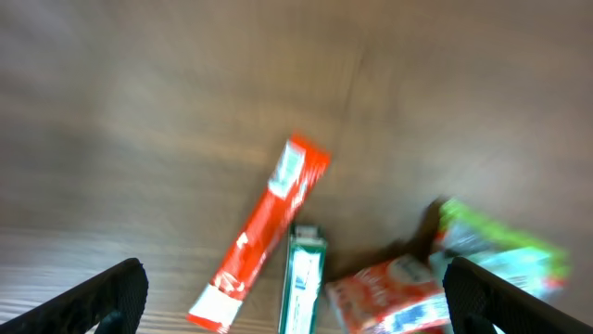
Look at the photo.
forward distance from the fingertips along the tool axis to the red packet located at (303, 162):
12 centimetres
